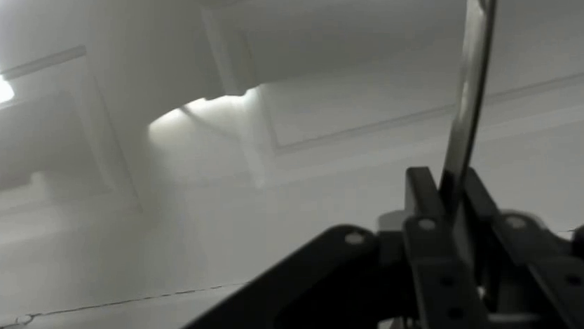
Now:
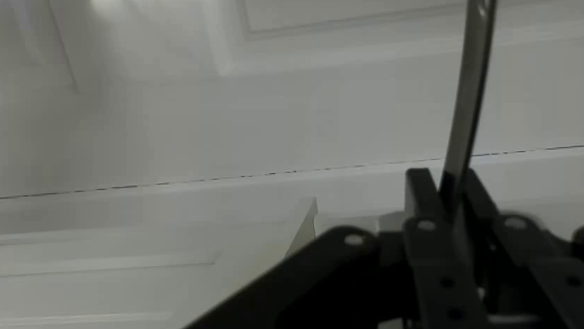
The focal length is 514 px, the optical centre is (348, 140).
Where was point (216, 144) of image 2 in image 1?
[259, 247]
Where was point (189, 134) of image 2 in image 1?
[235, 240]
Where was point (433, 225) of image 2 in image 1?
on the gripper
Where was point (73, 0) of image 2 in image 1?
[135, 134]
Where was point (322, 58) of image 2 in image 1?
[343, 163]
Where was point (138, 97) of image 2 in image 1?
[191, 211]
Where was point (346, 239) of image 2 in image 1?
on the gripper
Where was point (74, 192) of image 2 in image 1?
[143, 299]
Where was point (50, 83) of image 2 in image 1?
[120, 205]
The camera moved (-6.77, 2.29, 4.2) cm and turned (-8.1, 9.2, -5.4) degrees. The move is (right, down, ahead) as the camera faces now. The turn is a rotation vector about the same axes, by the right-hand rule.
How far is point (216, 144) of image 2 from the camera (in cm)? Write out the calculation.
Same point in image 1: (259, 247)
Lens distortion: small
Without the rotation = (259, 247) rotated by (8.1, -9.2, 5.4) degrees = (167, 163)
Disparity in x = 167 - 216 = -49 px
Pixels from centre = 167 - 348 = -181 px
Depth = (focal length · move right - pixels from centre · move ahead) / disparity = (514 · (-6.77) - (-181) · 4.2) / (-49) = (-3479.78 - (-760.2)) / (-49) = -2719.58 / (-49) = 55.5 cm
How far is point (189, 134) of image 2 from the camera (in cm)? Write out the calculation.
Same point in image 1: (235, 240)
Lens distortion: small
Without the rotation = (235, 240) rotated by (8.1, -9.2, 5.4) degrees = (141, 154)
Disparity in x = 141 - 189 = -48 px
Pixels from centre = 141 - 348 = -207 px
Depth = (focal length · move right - pixels from centre · move ahead) / disparity = (514 · (-6.77) - (-207) · 4.2) / (-48) = (-3479.78 - (-869.4)) / (-48) = -2610.38 / (-48) = 54.4 cm
